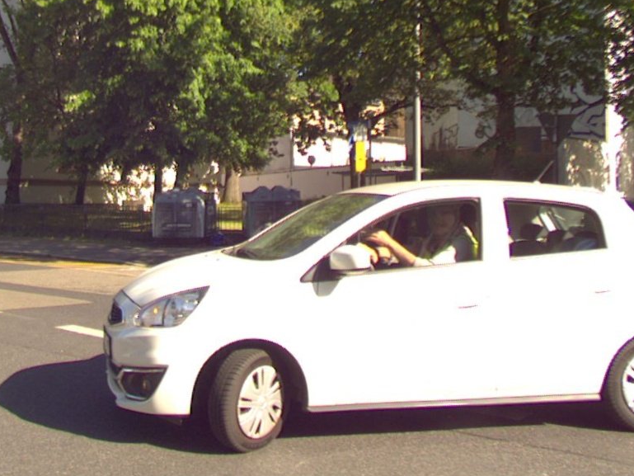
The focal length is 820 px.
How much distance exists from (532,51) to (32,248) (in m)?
13.6

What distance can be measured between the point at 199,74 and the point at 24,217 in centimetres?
1102

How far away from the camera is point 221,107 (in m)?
26.8

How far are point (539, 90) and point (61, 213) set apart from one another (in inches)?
793

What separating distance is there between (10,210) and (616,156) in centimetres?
2846

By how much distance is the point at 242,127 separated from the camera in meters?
28.0

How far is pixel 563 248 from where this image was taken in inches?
203

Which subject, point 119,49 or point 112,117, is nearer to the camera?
point 119,49

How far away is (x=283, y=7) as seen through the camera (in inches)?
1106

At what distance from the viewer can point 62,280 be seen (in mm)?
13337

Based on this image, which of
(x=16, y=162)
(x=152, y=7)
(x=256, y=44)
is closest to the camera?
(x=152, y=7)

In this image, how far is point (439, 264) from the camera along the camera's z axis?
494 cm

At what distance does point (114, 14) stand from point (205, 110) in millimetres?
4194

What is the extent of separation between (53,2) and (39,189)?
53.6 ft

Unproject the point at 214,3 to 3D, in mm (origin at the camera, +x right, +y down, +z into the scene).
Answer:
(-3285, -7284, 25845)

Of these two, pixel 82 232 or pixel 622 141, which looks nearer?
pixel 82 232

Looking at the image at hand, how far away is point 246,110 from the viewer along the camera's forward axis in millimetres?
27642

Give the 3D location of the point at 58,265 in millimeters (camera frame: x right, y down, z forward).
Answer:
(-5456, 597, 16894)

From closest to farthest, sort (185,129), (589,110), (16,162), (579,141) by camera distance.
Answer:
(185,129) < (16,162) < (579,141) < (589,110)

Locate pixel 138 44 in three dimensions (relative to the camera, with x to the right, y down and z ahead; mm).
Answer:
(-5411, -5690, 24161)

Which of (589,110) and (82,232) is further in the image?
(589,110)

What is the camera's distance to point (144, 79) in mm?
24902

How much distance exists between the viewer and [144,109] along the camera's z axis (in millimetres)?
24686
